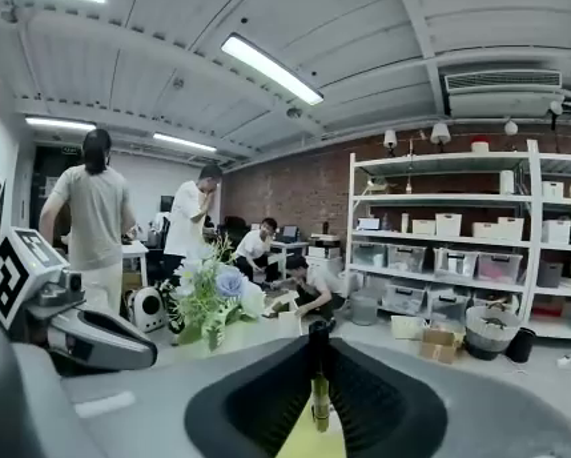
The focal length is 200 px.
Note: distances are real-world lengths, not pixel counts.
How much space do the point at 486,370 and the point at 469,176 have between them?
2.10 m

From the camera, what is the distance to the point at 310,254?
2.91 m

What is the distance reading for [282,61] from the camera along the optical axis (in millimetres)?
1884

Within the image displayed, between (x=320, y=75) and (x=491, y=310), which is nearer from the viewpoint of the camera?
(x=491, y=310)

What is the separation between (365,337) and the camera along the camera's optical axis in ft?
5.46

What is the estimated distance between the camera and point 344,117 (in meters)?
2.91

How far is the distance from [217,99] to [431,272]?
3.65 metres

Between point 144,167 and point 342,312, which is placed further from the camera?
point 144,167

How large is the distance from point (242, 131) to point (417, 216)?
3.43 meters

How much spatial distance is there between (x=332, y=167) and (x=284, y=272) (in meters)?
1.91

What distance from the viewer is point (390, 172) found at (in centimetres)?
233.8

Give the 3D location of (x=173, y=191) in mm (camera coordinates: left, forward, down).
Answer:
(2891, 4963, -980)

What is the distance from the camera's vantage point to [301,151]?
12.035ft

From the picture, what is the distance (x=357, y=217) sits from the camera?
9.247ft

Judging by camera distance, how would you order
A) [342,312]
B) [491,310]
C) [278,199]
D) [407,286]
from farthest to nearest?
1. [278,199]
2. [342,312]
3. [407,286]
4. [491,310]

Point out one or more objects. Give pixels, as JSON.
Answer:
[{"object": "dark pen", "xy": [317, 396]}]

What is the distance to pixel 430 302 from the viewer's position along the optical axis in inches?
61.26

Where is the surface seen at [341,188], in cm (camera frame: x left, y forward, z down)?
(-88.5, 310.1, -66.4)
